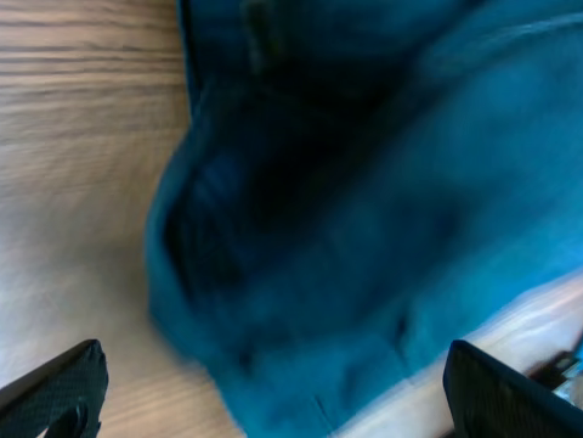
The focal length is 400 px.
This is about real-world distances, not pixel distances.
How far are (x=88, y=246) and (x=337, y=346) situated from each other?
120mm

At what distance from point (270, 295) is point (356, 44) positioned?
0.099 meters

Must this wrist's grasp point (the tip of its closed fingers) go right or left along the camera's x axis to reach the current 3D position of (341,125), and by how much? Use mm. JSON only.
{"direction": "right", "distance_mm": 22}

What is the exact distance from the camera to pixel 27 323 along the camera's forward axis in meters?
0.130

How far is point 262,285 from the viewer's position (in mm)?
159

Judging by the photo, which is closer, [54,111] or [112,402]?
[54,111]

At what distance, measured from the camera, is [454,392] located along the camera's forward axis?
9.2 cm

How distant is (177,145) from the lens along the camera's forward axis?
13.5 cm

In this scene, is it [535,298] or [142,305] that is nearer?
[142,305]

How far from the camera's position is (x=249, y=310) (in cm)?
16.3

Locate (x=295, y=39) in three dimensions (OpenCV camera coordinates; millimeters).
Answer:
(1, -58, 127)

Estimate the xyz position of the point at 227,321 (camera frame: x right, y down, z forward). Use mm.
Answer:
(-27, 43, 163)

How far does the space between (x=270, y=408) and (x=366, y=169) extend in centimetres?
13.1

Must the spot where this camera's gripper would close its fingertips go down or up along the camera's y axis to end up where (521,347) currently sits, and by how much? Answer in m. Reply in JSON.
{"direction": "down", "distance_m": 0.102}

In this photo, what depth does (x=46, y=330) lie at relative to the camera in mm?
135

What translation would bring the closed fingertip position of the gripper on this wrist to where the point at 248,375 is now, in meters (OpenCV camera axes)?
(-0.016, 0.038, 0.087)

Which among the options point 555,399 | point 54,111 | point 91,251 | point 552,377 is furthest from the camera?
point 552,377

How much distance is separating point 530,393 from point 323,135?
0.101m

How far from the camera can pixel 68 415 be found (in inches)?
3.09

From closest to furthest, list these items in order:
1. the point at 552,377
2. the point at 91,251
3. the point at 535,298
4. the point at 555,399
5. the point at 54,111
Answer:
1. the point at 555,399
2. the point at 54,111
3. the point at 91,251
4. the point at 535,298
5. the point at 552,377

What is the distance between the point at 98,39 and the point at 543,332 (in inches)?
19.71

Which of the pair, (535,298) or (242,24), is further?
(535,298)

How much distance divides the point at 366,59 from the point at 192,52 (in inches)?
2.31

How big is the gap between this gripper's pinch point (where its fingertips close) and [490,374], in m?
0.046

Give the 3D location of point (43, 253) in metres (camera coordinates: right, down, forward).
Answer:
(-0.081, 0.011, 0.125)

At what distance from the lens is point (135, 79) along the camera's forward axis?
120 millimetres

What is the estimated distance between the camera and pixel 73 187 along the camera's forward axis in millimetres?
122
